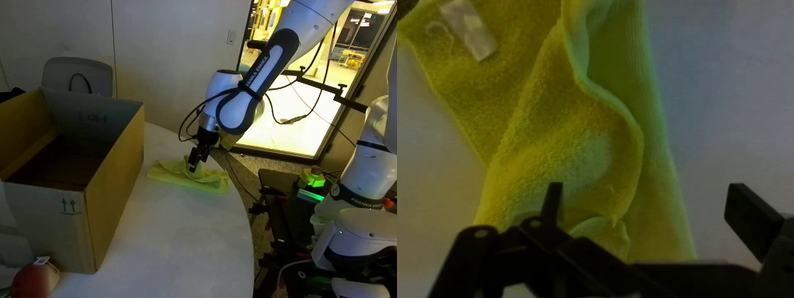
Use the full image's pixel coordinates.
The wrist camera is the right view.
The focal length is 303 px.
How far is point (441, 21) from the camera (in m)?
0.189
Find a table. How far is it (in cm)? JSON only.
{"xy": [736, 82], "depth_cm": 22.3}
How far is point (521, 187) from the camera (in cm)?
20.2
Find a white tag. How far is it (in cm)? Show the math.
Position in the image: (470, 31)
Edges: (458, 35), (481, 20)
Size in the image = sqrt((481 - 458)^2 + (35 - 20)^2) = 27 px
Real size: about 1.8 cm
Distance = focal length * real size / size in the image = 303 * 1.8 / 27 = 20.2 cm
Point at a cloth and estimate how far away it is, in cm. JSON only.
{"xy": [570, 136], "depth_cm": 20.3}
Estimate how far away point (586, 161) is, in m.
0.207
